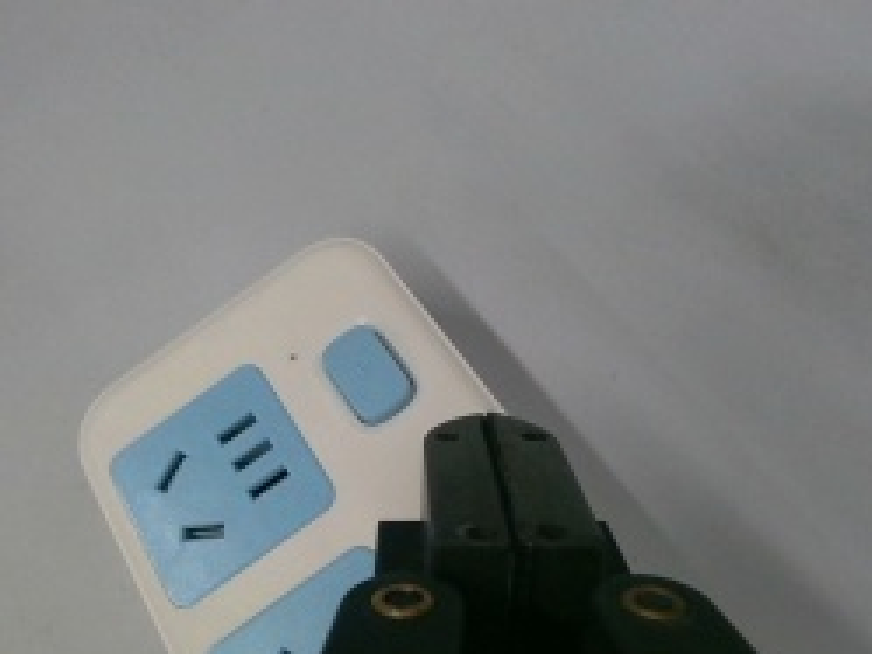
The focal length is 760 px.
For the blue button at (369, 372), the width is 1.2 cm.
